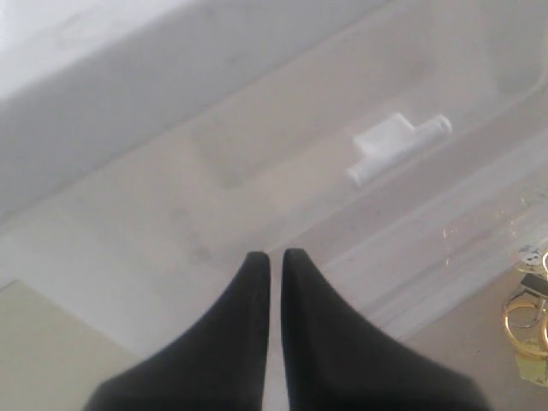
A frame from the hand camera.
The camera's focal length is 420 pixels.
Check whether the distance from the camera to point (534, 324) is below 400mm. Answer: Yes
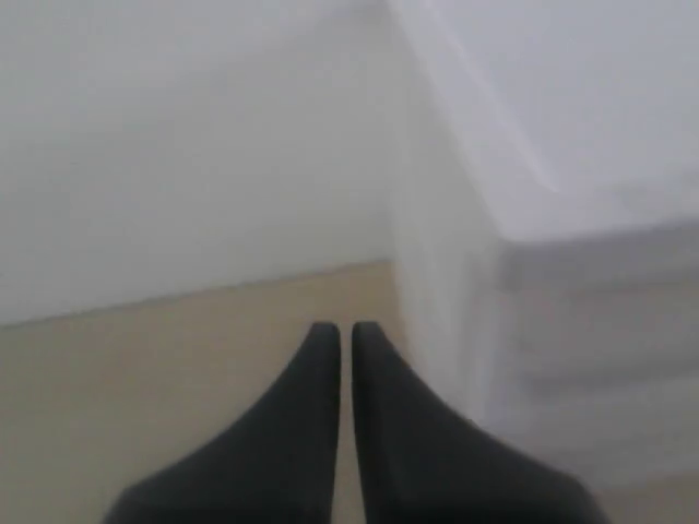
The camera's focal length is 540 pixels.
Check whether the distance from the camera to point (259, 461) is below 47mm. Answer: No
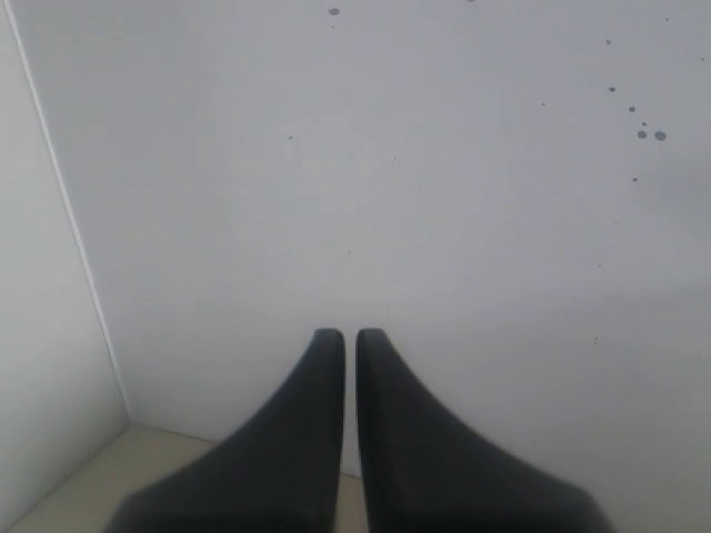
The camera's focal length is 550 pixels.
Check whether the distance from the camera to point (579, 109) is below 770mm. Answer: Yes
